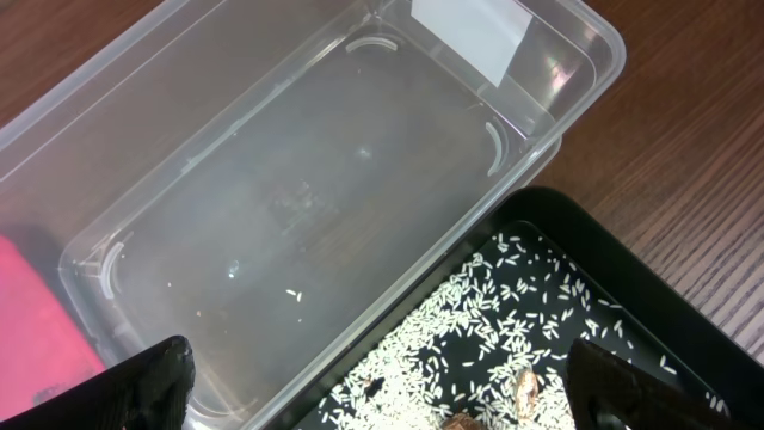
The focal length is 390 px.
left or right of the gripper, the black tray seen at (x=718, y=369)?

right

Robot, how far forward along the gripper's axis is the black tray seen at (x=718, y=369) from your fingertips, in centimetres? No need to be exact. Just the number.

8

